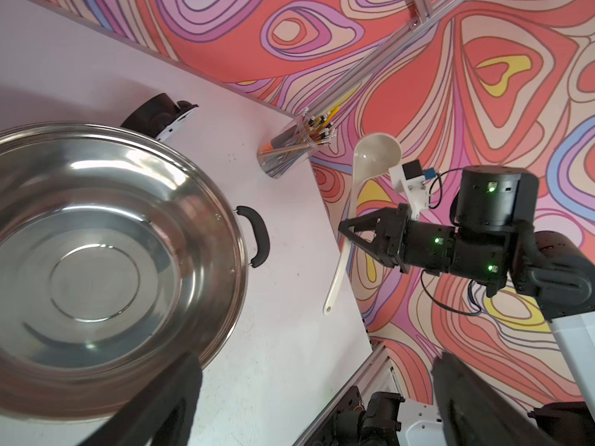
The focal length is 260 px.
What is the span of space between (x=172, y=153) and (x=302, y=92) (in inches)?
22.88

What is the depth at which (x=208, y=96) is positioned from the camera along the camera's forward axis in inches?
23.47

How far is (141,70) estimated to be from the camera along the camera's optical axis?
491mm

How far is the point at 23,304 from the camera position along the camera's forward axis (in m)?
0.291

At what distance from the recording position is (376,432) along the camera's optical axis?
428 millimetres

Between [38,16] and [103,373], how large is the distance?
1.519 ft

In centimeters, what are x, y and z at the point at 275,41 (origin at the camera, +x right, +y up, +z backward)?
(-4.9, 40.1, -62.1)

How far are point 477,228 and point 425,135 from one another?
0.494 m

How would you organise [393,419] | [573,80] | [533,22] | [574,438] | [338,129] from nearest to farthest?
1. [574,438]
2. [393,419]
3. [573,80]
4. [533,22]
5. [338,129]

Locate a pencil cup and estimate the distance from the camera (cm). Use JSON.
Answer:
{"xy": [287, 157], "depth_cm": 61.0}

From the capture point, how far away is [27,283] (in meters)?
0.298

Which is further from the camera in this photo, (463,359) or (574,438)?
(463,359)

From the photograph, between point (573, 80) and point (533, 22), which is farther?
point (533, 22)

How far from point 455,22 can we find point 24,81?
0.857m

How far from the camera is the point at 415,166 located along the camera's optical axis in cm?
37.1

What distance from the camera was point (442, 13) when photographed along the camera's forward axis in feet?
2.110

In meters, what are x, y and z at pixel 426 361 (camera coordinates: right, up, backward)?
(0.359, -0.359, -0.702)

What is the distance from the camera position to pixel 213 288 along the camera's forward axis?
381 mm
